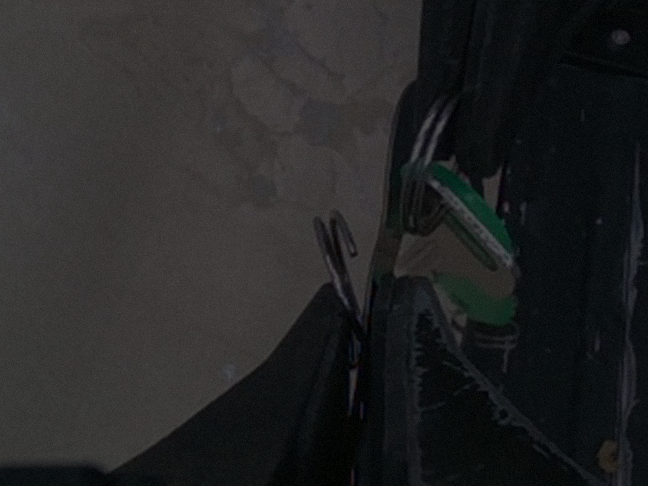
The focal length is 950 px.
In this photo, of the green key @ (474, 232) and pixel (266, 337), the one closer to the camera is the green key @ (474, 232).
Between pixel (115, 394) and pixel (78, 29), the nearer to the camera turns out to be pixel (115, 394).
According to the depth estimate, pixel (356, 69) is 0.454 metres from the camera.
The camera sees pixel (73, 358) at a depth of 0.385 metres.
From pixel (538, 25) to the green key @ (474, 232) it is 0.031 metres.
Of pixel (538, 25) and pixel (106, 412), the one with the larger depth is pixel (106, 412).
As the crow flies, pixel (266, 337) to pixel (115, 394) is 0.061 metres.
